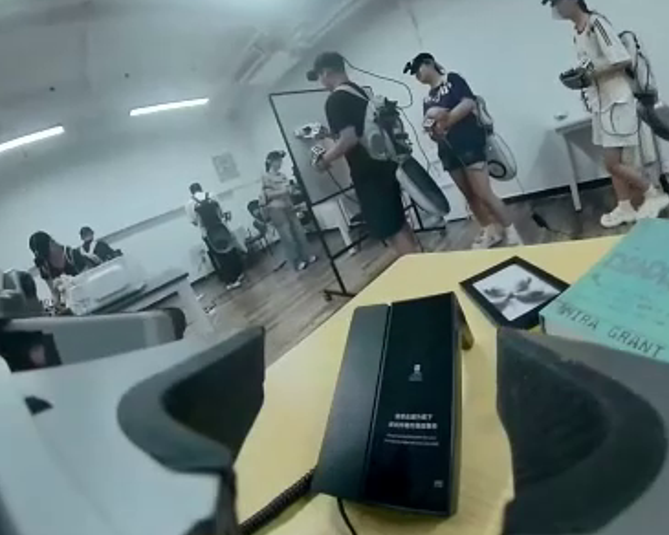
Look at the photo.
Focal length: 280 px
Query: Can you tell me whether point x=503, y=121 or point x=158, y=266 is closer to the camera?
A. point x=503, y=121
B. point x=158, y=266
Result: A.
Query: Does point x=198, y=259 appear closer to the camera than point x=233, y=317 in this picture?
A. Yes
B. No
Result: B.
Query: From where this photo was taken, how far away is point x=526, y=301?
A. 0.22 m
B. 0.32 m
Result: B.
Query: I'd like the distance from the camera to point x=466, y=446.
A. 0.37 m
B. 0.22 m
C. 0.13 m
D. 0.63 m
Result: B.
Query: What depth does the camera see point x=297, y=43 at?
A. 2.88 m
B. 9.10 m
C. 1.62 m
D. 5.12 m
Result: A.
